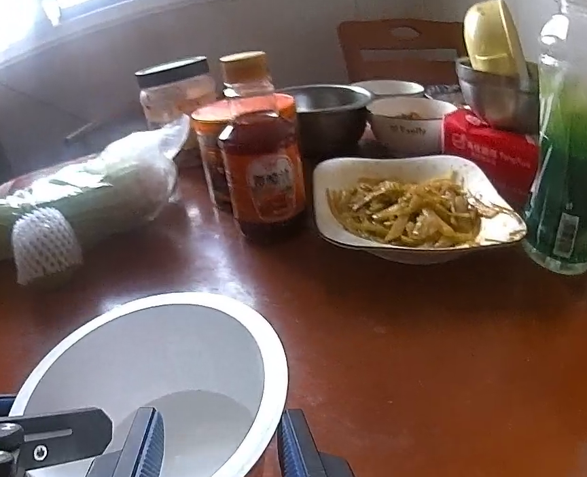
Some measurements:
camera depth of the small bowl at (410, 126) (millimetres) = 434
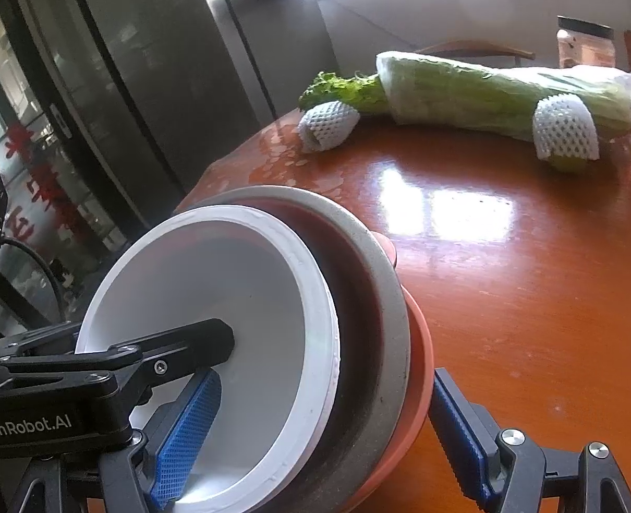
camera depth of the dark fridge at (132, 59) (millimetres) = 750
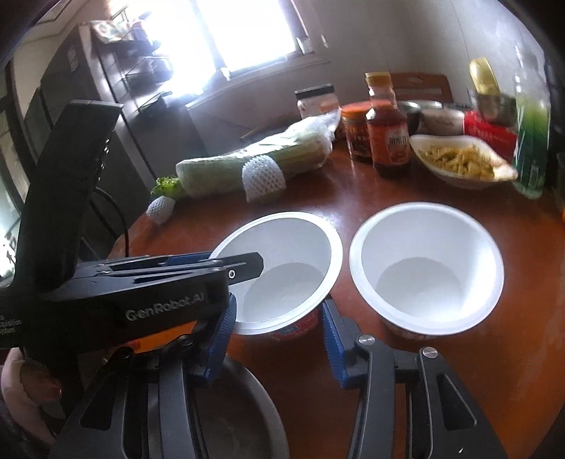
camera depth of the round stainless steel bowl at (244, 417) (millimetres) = 115
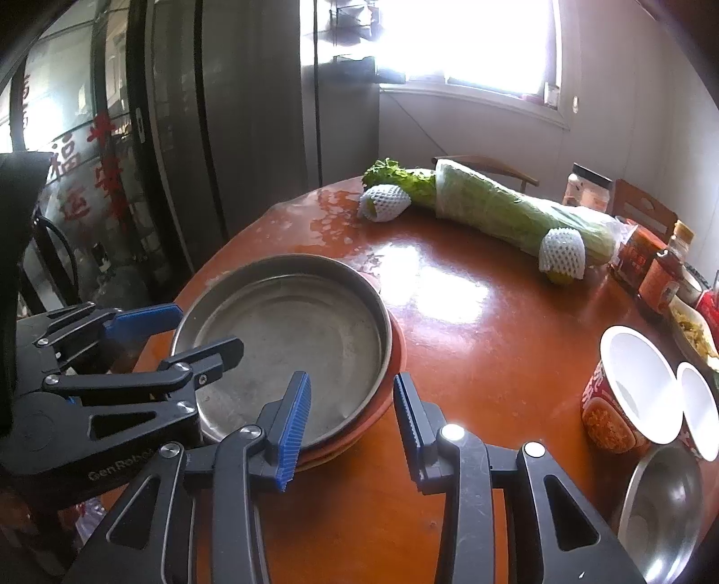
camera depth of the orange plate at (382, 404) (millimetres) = 127
